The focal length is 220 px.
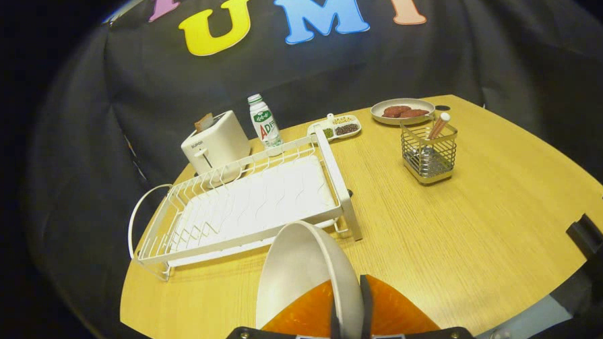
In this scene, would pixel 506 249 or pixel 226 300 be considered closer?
pixel 506 249

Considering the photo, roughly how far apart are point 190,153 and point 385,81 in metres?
0.751

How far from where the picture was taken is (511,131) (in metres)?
0.344

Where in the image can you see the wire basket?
[429,155]

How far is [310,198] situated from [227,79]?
67.3 centimetres

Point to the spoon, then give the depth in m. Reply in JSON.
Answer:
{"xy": [438, 125], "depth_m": 0.269}

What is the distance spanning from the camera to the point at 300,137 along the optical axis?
25.87 inches

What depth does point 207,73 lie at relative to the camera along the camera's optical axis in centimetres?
73.8

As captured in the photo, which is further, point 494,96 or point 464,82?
point 464,82

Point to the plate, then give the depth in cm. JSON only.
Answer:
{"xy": [302, 271], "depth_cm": 19.9}

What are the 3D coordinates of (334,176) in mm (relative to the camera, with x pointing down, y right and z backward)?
(9, 39, -262)

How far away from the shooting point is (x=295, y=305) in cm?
9.6

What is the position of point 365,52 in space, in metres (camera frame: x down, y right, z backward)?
(-0.533, 0.212, -0.724)

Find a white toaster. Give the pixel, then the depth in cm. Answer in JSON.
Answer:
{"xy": [215, 141], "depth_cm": 49.1}

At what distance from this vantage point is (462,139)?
388 millimetres

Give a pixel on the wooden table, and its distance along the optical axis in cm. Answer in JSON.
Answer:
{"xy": [490, 231], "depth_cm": 18.7}

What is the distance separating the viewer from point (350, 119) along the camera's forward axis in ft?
2.083

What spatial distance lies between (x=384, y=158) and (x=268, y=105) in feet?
1.840

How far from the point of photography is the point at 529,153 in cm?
25.9

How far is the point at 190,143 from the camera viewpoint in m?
0.487

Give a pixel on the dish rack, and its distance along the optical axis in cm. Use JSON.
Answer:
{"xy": [247, 206], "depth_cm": 42.9}

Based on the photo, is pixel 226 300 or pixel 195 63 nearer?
pixel 226 300

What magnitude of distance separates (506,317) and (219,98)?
3.282 feet
